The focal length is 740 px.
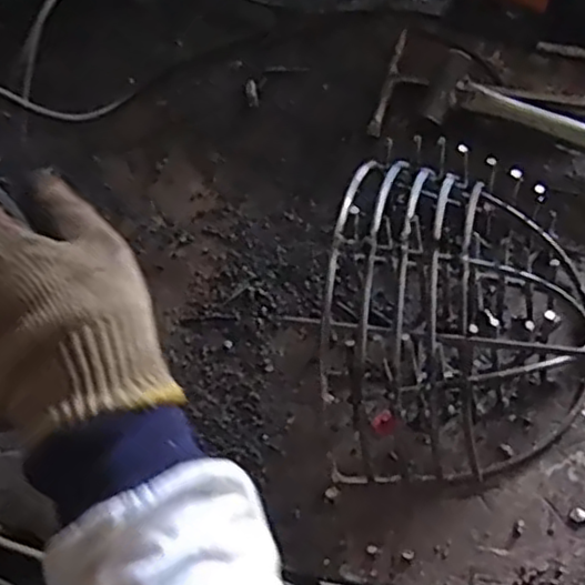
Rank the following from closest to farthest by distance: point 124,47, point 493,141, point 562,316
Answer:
point 562,316 → point 493,141 → point 124,47

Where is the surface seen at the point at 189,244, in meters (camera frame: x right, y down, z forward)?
(-0.080, -0.040, 0.624)

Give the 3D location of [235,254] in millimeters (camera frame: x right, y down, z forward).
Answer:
(-42, -31, 612)

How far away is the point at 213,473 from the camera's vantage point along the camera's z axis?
1.092 feet

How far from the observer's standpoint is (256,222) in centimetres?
62.9

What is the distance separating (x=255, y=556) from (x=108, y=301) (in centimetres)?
13.2

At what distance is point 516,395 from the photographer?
505 mm

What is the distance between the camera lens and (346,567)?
18.42 inches

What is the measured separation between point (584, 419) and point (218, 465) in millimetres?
277

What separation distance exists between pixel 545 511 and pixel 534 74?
0.404m

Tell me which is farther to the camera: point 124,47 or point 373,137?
point 124,47

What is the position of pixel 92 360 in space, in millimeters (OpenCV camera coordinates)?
(-84, 29, 338)

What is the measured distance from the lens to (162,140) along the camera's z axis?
683 mm

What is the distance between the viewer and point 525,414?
0.499m

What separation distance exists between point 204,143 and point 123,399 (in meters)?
0.391

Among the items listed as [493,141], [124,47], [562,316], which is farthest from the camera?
[124,47]

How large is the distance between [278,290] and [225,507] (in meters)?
0.269

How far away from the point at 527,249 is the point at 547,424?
148 mm

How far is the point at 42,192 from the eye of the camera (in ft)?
1.286

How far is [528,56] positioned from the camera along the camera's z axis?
26.47 inches

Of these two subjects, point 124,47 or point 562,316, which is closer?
point 562,316

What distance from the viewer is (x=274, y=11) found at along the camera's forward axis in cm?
74.5
